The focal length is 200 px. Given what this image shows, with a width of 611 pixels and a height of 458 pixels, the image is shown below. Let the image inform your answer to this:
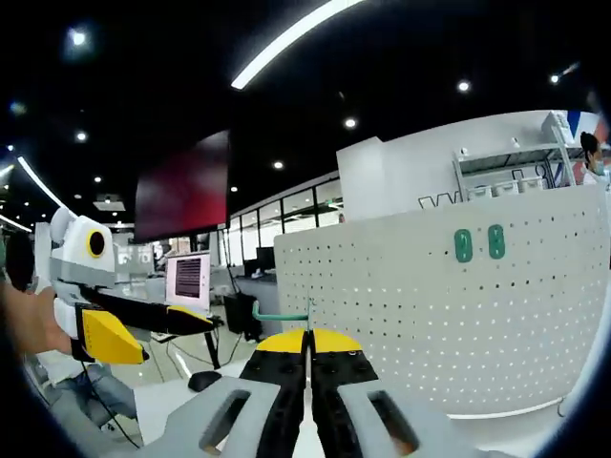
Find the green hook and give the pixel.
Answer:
(279, 317)

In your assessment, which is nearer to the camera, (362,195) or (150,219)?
(150,219)

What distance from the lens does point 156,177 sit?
671 mm

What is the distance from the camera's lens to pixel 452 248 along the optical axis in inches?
8.78

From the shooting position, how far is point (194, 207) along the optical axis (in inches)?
23.49

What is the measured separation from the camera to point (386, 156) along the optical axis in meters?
2.60

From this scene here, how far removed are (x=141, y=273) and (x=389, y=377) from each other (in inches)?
237.43

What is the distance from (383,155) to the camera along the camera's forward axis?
8.385 ft

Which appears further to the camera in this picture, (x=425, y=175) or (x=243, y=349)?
(x=425, y=175)

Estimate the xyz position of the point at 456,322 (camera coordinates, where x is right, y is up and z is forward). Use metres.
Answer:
(0.210, -0.123, 0.210)

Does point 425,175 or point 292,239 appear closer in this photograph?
point 292,239

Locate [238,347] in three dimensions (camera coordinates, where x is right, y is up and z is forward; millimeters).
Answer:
(-830, -1311, 2015)

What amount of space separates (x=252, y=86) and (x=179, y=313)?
104.29 inches

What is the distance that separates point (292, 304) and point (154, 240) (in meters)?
0.65

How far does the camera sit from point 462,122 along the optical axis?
5.871ft

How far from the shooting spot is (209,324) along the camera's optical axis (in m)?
0.16

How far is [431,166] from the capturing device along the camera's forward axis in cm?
217.2

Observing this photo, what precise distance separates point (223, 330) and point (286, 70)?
11.561 ft
